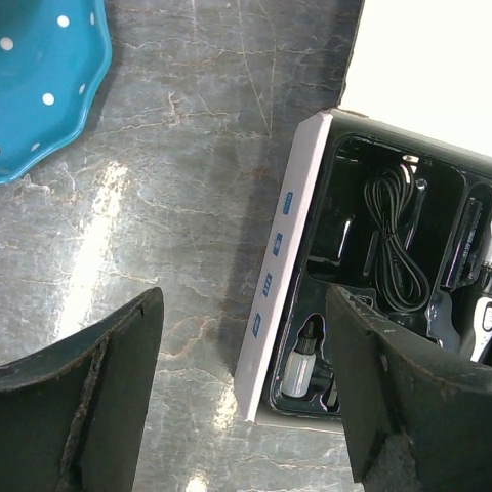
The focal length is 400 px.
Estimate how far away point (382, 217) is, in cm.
28.5
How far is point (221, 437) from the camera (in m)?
0.329
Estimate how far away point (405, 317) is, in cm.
28.6
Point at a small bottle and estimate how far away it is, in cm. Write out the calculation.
Position in the image: (298, 371)
Endpoints: (292, 397), (311, 320)
Size in pixels = √((311 − 292)² + (397 − 320)²) = 79 px
Physical size ≈ 5.5 cm
Distance from the camera = focal length × physical size ÷ size in pixels = 400 × 5.5 ÷ 79 = 27.8 cm
